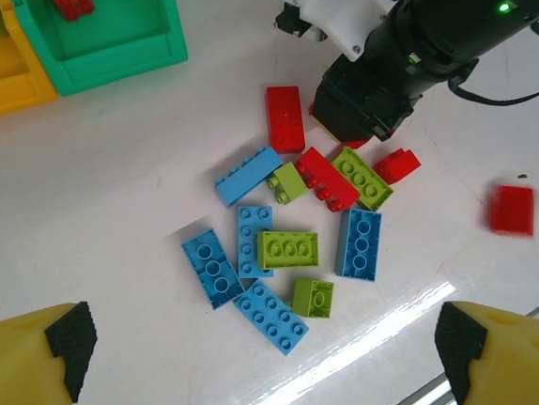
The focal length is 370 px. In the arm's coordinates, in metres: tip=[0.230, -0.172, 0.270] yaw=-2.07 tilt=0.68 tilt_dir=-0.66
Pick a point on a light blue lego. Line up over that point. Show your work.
Light blue lego: at (244, 179)
Spot straight below the gripper: (228, 282)
Error right in the picture ≈ 0.012 m
Error up in the picture ≈ 0.090 m
Picture right, in the arm's axes = (cos(yaw), sin(yaw)) = (cos(-2.07), sin(-2.07)) = (-0.479, -0.878)
Picture up, in the arm's axes = (-sin(yaw), cos(yaw)) = (0.878, -0.479)
Move = error right × picture right + error up × picture up = 0.012 × (-0.479, -0.878) + 0.090 × (0.878, -0.479) = (0.073, -0.054) m
Goal = tip + move = (0.230, -0.172) + (0.073, -0.054) = (0.303, -0.226) m
Length of the move = √(0.073² + (-0.054)²) = 0.091 m
Lined up before the move (within 0.02 m)? 0.091 ≥ 0.02, so no
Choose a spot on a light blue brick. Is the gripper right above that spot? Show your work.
Light blue brick: at (254, 219)
Spot straight below the gripper: (228, 282)
Error right in the picture ≈ 0.023 m
Error up in the picture ≈ 0.056 m
Picture right, in the arm's axes = (cos(yaw), sin(yaw)) = (cos(-2.07), sin(-2.07)) = (-0.479, -0.878)
Picture up, in the arm's axes = (-sin(yaw), cos(yaw)) = (0.878, -0.479)
Move = error right × picture right + error up × picture up = 0.023 × (-0.479, -0.878) + 0.056 × (0.878, -0.479) = (0.038, -0.047) m
Goal = tip + move = (0.230, -0.172) + (0.038, -0.047) = (0.268, -0.219) m
Length of the move = √(0.038² + (-0.047)²) = 0.060 m
Lined up (within 0.02 m)? 0.060 ≥ 0.02, so no
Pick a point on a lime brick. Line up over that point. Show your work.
Lime brick: at (374, 189)
Spot straight below the gripper: (228, 282)
Error right in the picture ≈ 0.142 m
Error up in the picture ≈ 0.086 m
Picture right, in the arm's axes = (cos(yaw), sin(yaw)) = (cos(-2.07), sin(-2.07)) = (-0.479, -0.878)
Picture up, in the arm's axes = (-sin(yaw), cos(yaw)) = (0.878, -0.479)
Move = error right × picture right + error up × picture up = 0.142 × (-0.479, -0.878) + 0.086 × (0.878, -0.479) = (0.007, -0.166) m
Goal = tip + move = (0.230, -0.172) + (0.007, -0.166) = (0.237, -0.338) m
Length of the move = √(0.007² + (-0.166)²) = 0.166 m
Lined up before the move (within 0.02 m)? 0.166 ≥ 0.02, so no
